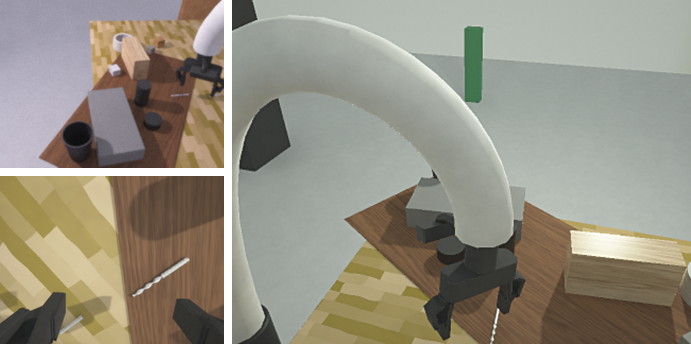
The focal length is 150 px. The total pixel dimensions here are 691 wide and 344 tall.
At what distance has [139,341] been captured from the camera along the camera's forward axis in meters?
0.206

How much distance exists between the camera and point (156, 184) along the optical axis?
0.146 meters

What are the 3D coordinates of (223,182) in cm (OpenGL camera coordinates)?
(9.7, 6.8, -14.5)

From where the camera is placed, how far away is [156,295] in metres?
0.183

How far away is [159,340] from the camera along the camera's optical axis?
0.669 ft

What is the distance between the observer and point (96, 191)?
149mm

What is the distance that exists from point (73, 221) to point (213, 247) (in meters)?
0.146

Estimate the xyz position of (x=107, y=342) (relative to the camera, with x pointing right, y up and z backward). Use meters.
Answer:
(-0.007, -0.117, -0.211)

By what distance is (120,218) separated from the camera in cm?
15.5

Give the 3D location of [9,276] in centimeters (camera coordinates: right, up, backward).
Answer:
(-13.5, -2.1, -18.1)

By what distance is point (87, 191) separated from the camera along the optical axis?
14.9 centimetres

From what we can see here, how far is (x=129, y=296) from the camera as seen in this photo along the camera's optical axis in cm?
18.4

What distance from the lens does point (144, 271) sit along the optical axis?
17.3 centimetres
